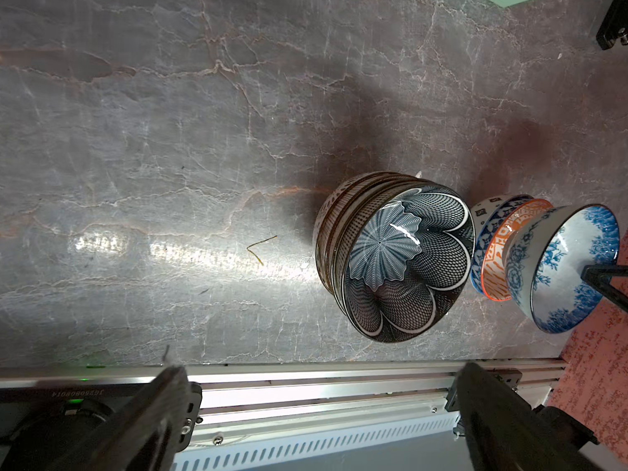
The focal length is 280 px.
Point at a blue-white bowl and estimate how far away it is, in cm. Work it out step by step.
Location: (569, 239)
Opposite edges: (516, 302), (617, 225)
Size in pixels = sqrt((617 - 516)^2 + (302 - 225)^2) = 127 px
Physical size ≈ 11.9 cm
Distance = focal length * physical size / size in pixels = 280 * 11.9 / 127 = 26.2 cm
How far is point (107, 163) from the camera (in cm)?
19.5
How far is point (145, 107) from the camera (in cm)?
19.5
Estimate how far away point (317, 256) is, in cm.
21.5
